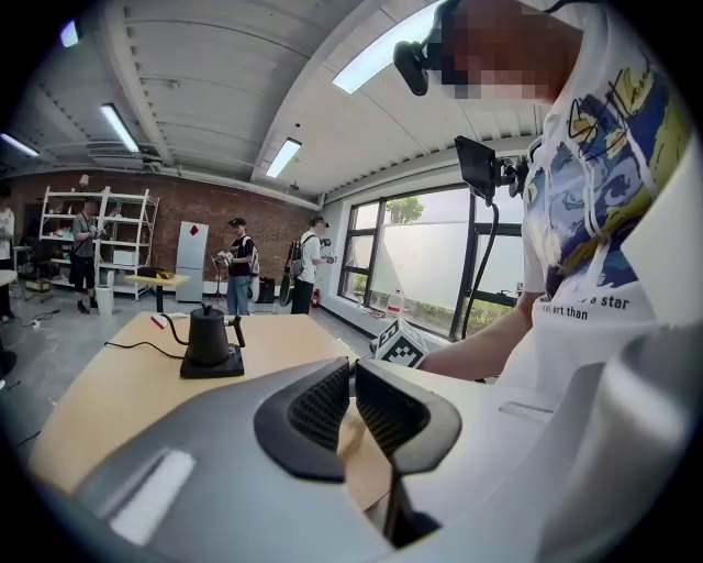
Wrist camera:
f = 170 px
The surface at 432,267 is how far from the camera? Approximately 227.2cm.
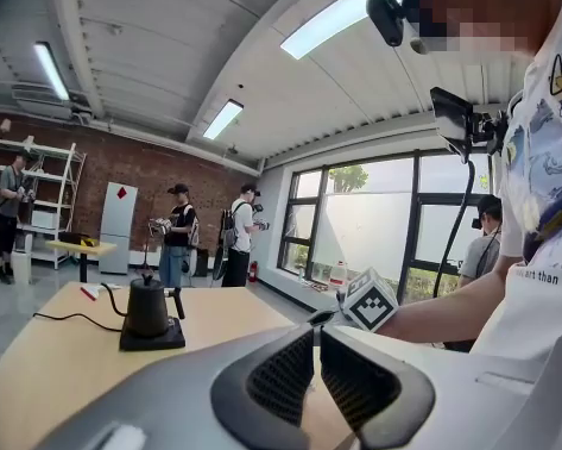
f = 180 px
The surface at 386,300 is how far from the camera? Approximately 22.1cm.
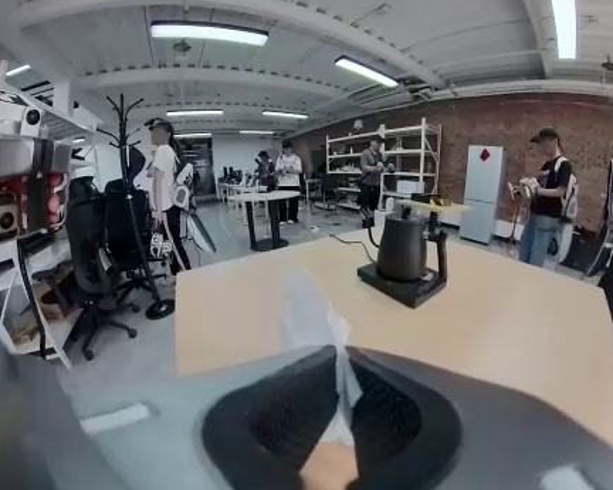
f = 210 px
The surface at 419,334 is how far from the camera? Approximately 35.1cm.
